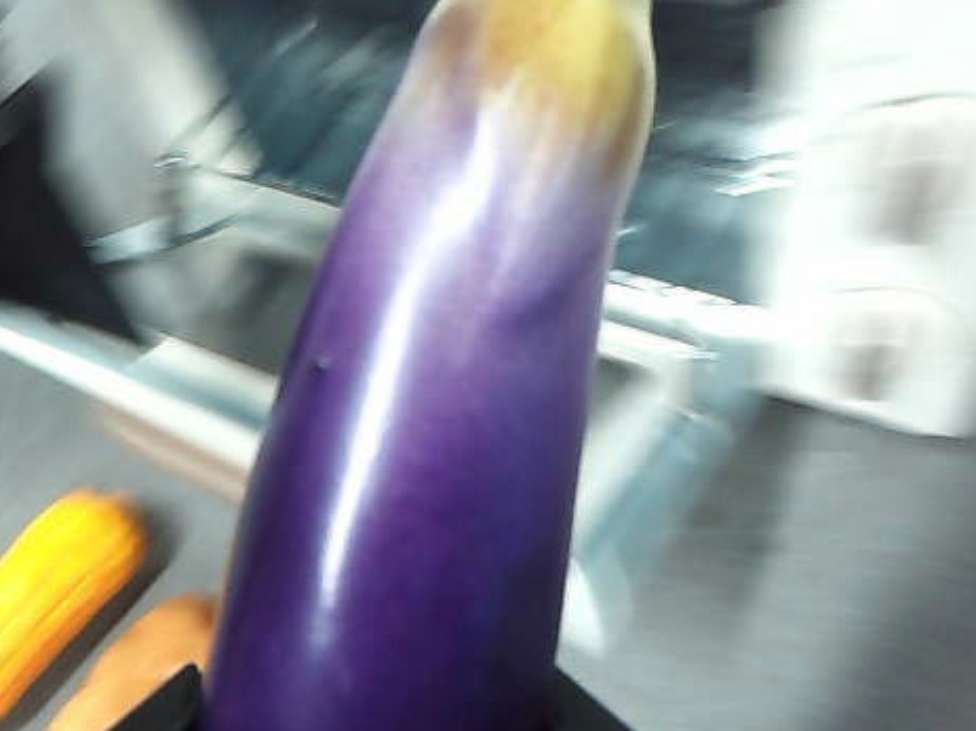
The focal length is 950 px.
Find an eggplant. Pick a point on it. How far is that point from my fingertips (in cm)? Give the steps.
Where the fingertips would meet: pixel (363, 690), depth ~ 12.3 cm
Eggplant: pixel (435, 443), depth ~ 8.7 cm
Forward = object depth - fingertip depth = 8.7 - 12.3 = -3.6 cm
Right of the fingertips ~ 0.6 cm
Down from the fingertips ~ -3.1 cm
Total distance = sqrt(forward**2 + right**2 + down**2) = sqrt((-3.6)**2 + 0.6**2 + (-3.1)**2) = 4.8 cm
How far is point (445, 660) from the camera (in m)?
0.086
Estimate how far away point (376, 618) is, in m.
0.086
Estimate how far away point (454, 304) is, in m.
0.088
